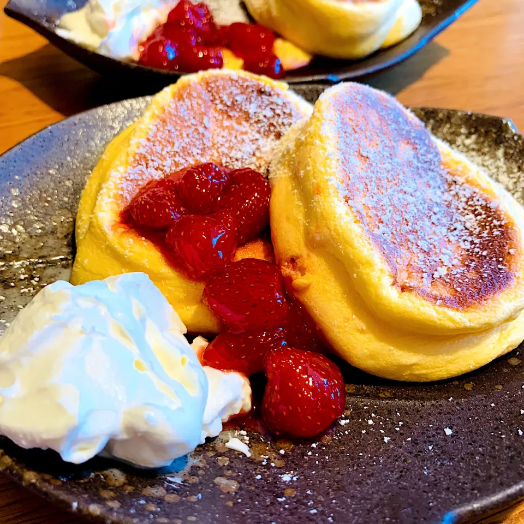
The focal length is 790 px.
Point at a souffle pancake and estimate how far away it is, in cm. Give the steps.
Location: (167, 150)
Opposite edges: (77, 284), (252, 74)
Apparent size = √((252 − 77)² + (284 − 74)²) = 273 px
Actual size ≈ 9.6 cm
Distance = focal length × actual size ÷ apparent size = 790 × 9.6 ÷ 273 = 27.8 cm
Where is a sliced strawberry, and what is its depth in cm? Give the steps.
Location: (301, 393)
Opposite edges: (299, 350), (303, 437)
Apparent size = √((303 − 299)² + (437 − 350)²) = 87 px
Actual size ≈ 2.6 cm
Distance = focal length × actual size ÷ apparent size = 790 × 2.6 ÷ 87 = 23.6 cm
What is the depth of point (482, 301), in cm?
24.6
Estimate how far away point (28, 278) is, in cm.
26.6
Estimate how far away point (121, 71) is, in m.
0.36
